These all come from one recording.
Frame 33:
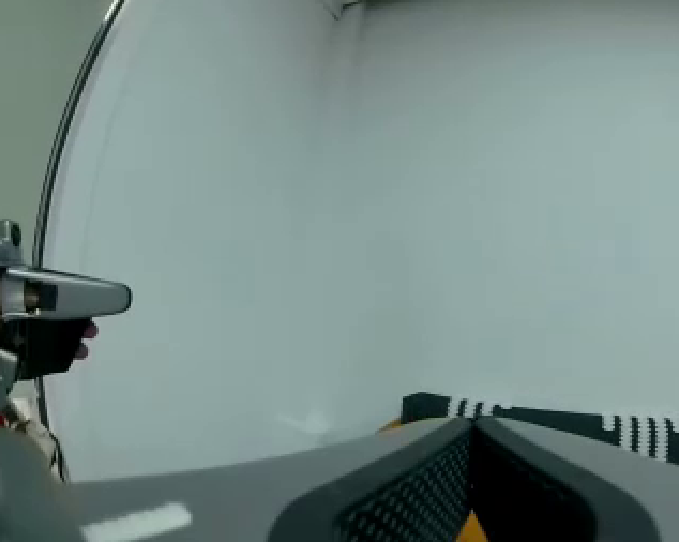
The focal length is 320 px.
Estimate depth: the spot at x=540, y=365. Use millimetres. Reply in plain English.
The image puts the spot at x=540, y=365 at a depth of 1012 millimeters.

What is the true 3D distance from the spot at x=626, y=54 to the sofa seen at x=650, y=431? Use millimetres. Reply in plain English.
In the real scene, the spot at x=626, y=54 and the sofa seen at x=650, y=431 are separated by 1574 millimeters, point to point.

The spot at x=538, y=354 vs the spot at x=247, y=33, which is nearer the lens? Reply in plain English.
Of the spot at x=538, y=354 and the spot at x=247, y=33, the shallower in depth is the spot at x=538, y=354.

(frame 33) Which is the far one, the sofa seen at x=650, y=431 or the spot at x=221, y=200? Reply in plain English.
Of the sofa seen at x=650, y=431 and the spot at x=221, y=200, the one with the larger depth is the spot at x=221, y=200.

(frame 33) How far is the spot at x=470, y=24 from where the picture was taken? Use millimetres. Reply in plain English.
Seen from the camera, the spot at x=470, y=24 lies at a depth of 1306 millimeters.

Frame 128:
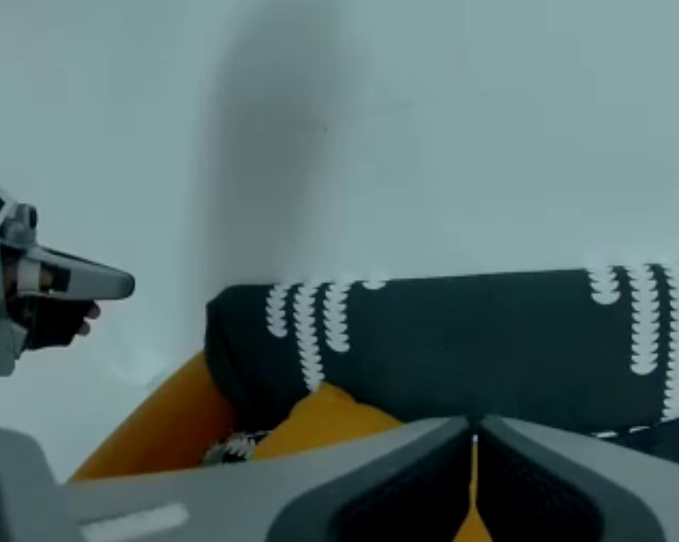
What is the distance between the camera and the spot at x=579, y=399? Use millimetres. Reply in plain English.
The range from the camera to the spot at x=579, y=399 is 407 millimeters.

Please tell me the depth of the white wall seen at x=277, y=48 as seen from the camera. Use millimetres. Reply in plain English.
The camera is separated from the white wall seen at x=277, y=48 by 523 millimeters.

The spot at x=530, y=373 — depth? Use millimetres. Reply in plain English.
The image puts the spot at x=530, y=373 at a depth of 445 millimeters.

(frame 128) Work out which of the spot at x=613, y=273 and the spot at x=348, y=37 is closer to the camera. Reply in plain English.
Weighing the spot at x=613, y=273 against the spot at x=348, y=37 for camera distance, the nearer is the spot at x=613, y=273.

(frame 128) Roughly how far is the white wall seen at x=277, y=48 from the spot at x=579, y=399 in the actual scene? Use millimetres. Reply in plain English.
The distance separating the white wall seen at x=277, y=48 and the spot at x=579, y=399 is roughly 790 millimeters.

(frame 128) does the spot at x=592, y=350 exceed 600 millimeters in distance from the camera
No

